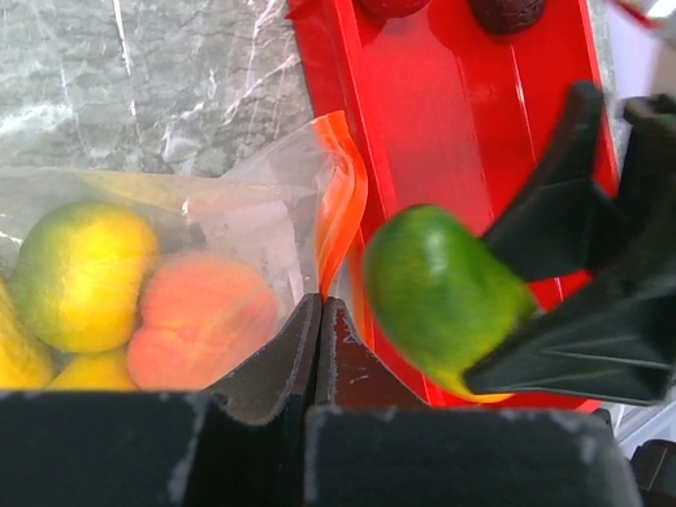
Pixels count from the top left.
Input: How far from the camera would you say the surface at (x=230, y=356) is? Round it.
Output: roughly 27 cm
Input: which is deeper the surface at (x=261, y=5) or the surface at (x=616, y=47)
Output: the surface at (x=616, y=47)
Input: What's the straight distance from the surface at (x=453, y=52) over to the surface at (x=230, y=356)? Round it.
Output: roughly 34 cm
Input: Need depth of the surface at (x=155, y=90) from the camera. Round it.
Output: roughly 31 cm
Input: In three-dimensional space, how far apart are the surface at (x=442, y=183) and the surface at (x=567, y=264)? Round it.
Output: roughly 20 cm
